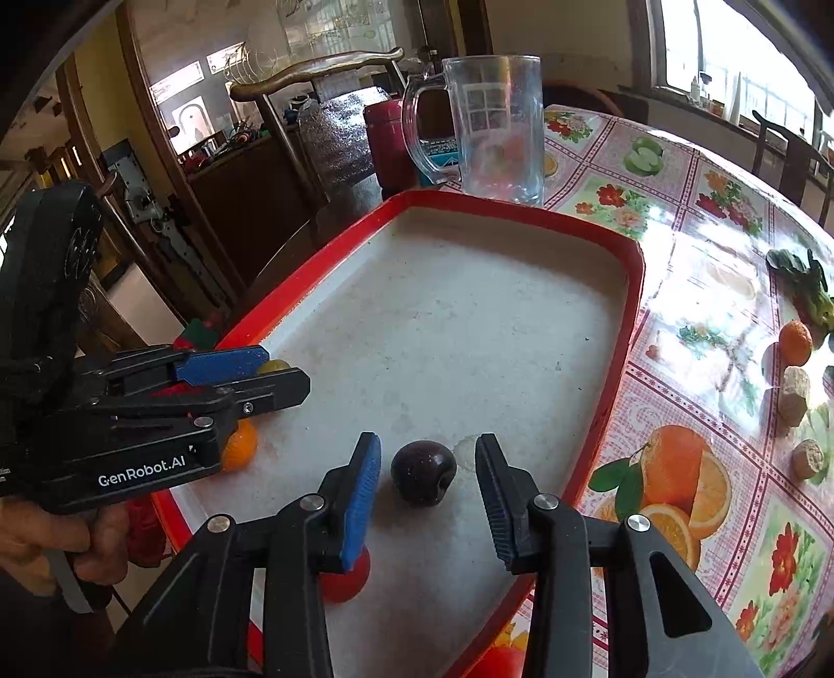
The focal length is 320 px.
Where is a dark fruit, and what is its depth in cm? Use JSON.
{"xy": [424, 467], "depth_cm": 12.0}
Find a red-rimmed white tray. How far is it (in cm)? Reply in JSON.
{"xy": [450, 318], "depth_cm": 19.2}
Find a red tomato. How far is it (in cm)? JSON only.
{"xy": [337, 587], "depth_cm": 9.4}
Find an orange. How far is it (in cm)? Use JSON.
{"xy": [241, 446], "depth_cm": 14.1}
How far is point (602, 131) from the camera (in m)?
0.289
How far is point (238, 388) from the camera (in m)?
0.124
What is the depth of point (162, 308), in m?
0.901
